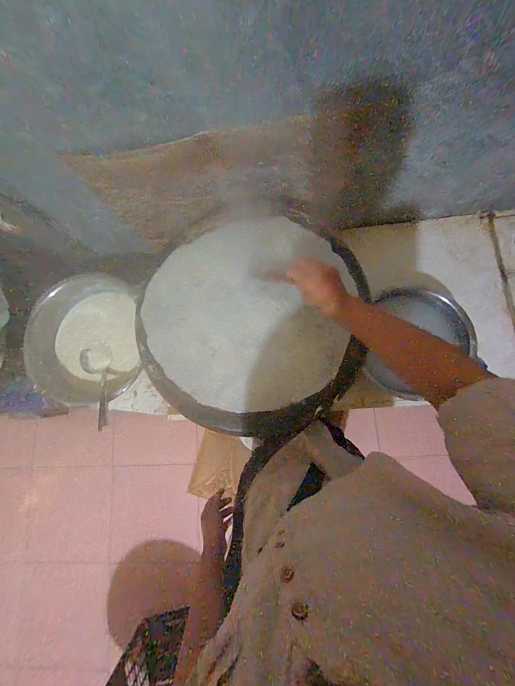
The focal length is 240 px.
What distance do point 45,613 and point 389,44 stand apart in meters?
1.461

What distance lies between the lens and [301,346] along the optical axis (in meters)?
0.516

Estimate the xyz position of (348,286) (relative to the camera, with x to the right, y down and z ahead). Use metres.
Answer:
(0.199, -0.125, 0.524)

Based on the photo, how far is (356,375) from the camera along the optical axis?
499 mm

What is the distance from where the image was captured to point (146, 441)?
3.314 ft

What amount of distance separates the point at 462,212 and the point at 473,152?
6.00 inches

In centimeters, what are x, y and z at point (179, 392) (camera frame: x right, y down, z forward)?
(-17.0, 10.7, 52.1)

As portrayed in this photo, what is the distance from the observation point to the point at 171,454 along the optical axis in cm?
109.3

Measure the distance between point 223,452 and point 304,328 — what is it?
0.963 m

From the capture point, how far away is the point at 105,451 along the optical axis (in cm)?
80.1

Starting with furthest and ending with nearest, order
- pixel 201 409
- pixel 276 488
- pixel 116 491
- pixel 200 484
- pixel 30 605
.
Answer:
pixel 200 484, pixel 116 491, pixel 30 605, pixel 201 409, pixel 276 488

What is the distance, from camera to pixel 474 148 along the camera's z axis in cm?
60.7

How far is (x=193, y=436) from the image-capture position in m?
1.184

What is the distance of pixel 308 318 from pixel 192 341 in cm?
26.2

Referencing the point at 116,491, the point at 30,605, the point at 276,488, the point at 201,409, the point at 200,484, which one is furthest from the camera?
the point at 200,484

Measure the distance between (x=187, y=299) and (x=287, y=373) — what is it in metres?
0.282

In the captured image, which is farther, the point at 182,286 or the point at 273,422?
the point at 182,286

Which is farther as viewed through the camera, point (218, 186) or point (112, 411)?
point (112, 411)

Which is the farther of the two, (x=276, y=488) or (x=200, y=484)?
(x=200, y=484)

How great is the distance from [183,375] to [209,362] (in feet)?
0.202

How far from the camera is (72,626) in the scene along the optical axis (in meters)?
0.662

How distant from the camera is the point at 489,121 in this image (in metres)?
0.557

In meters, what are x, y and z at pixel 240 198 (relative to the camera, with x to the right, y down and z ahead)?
(-0.042, -0.349, 0.575)
